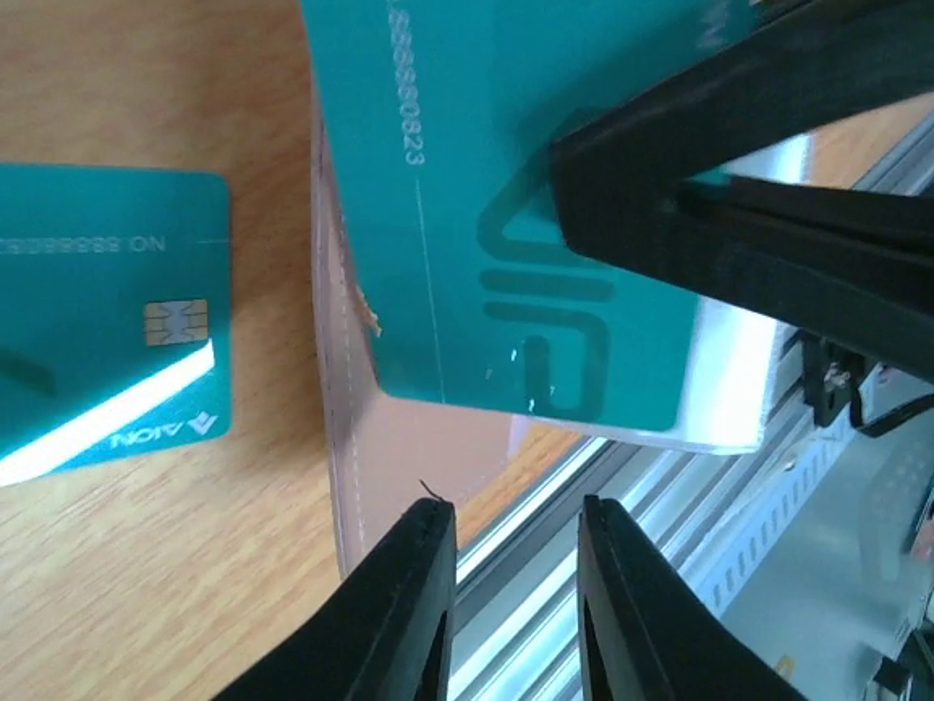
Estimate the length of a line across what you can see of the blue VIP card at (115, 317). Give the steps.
Physical span ~ 5.3 cm
Edge pixels: (115, 169), (115, 457)
Span in pixels = 457 - 169 = 288 px
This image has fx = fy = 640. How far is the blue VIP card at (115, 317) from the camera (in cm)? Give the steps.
Distance from the camera = focal length * physical span / span in pixels = 640 * 5.3 / 288 = 11.8 cm
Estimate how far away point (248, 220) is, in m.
0.123
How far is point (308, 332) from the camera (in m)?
0.138
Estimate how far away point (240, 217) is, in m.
0.122
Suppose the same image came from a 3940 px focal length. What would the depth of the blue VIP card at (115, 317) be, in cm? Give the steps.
Distance from the camera = focal length * physical span / span in pixels = 3940 * 5.3 / 288 = 72.5 cm
